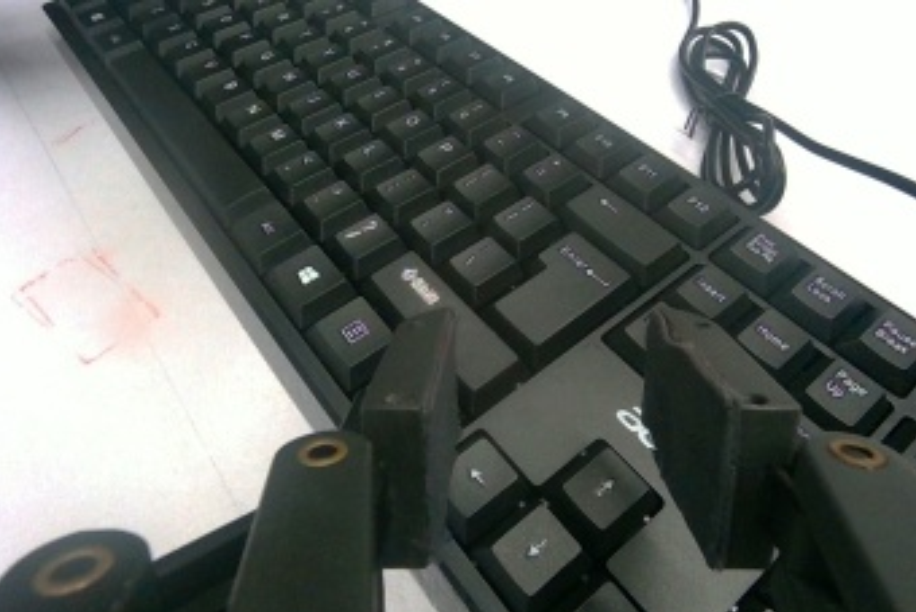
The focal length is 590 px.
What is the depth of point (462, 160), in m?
0.18
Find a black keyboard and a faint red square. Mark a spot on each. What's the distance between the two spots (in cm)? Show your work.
Black keyboard: pixel (400, 181), depth ≈ 17.5 cm
Faint red square: pixel (79, 300), depth ≈ 17.6 cm
Difference across the image ≈ 10.4 cm
Depth difference = 17.6 − 17.5 = 0.1 cm
Total distance = √(difference across the image² + depth difference²) = √(10.4² + 0.1²) = 10.4 cm
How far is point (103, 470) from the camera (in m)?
0.14
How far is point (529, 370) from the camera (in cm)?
14.2
